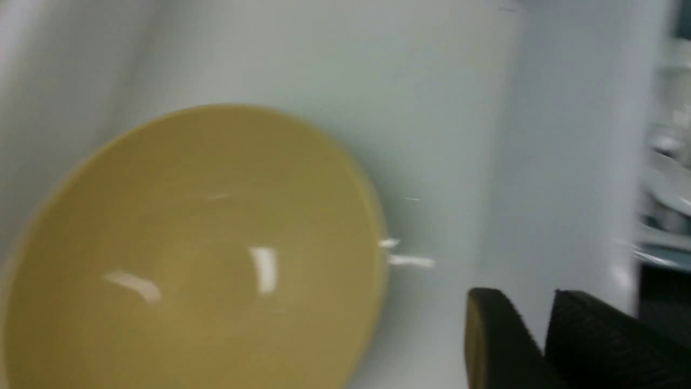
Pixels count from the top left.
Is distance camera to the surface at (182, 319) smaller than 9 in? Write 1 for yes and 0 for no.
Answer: 0
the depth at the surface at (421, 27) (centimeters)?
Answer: 43.9
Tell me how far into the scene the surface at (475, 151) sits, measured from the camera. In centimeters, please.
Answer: 43.2
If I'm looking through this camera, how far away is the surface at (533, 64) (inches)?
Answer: 18.0
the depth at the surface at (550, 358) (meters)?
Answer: 0.110
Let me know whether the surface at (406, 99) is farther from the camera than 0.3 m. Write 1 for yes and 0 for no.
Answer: 1
